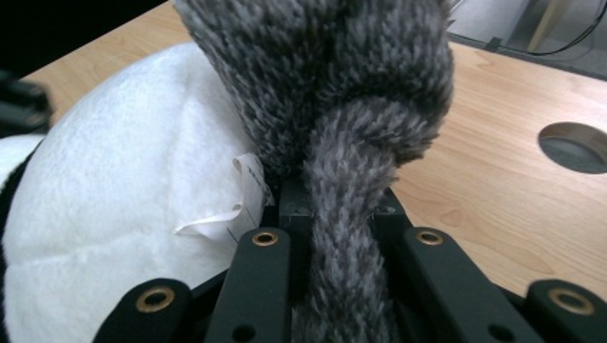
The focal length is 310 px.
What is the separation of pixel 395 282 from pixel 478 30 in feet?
5.563

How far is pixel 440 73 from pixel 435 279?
0.161 ft

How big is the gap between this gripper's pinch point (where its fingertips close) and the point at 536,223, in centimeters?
16.1

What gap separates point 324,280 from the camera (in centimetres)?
7.2

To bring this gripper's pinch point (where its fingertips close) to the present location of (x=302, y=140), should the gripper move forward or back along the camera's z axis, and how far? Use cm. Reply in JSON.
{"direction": "back", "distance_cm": 2.1}

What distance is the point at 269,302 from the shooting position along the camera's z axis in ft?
0.178

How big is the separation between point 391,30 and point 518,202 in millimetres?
185

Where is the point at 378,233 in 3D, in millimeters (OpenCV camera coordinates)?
(19, 16, 78)

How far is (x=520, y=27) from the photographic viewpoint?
1.287 metres

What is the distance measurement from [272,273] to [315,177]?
1.16 inches

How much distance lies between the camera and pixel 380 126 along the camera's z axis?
0.264 ft

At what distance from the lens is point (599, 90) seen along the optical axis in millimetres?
252

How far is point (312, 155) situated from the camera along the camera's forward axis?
86mm

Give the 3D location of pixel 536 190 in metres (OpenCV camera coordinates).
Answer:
(0.156, 0.013, 0.206)

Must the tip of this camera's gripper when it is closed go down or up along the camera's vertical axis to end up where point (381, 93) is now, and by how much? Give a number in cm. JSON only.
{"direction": "up", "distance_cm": 2.7}

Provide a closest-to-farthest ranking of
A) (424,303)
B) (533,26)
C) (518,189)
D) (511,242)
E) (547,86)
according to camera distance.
(424,303)
(511,242)
(518,189)
(547,86)
(533,26)

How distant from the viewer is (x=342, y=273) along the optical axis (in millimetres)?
71

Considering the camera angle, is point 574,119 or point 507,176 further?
point 574,119

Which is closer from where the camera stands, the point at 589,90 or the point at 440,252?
the point at 440,252

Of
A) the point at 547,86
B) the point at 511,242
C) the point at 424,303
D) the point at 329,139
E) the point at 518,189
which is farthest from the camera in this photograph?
the point at 547,86

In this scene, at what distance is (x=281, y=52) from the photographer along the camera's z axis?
0.247 ft

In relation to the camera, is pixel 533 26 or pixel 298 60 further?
pixel 533 26

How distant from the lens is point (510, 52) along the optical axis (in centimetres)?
128.9

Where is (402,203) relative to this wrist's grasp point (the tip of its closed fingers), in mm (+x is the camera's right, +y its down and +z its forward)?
(60, 16, 102)

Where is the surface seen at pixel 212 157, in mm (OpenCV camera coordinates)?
(-27, -4, 95)

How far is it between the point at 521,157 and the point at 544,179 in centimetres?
2.1

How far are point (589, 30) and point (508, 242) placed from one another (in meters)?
1.587
